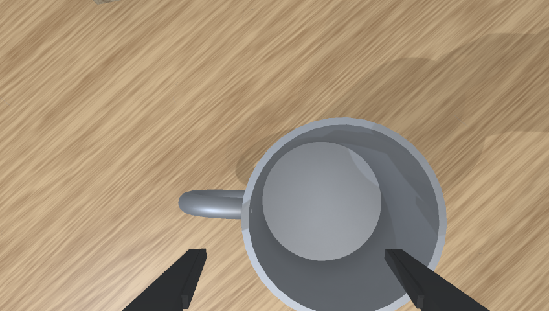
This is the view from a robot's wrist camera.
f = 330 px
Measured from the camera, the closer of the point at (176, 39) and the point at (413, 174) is the point at (413, 174).
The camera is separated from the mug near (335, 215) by 21cm.
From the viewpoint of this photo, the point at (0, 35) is 23cm away.
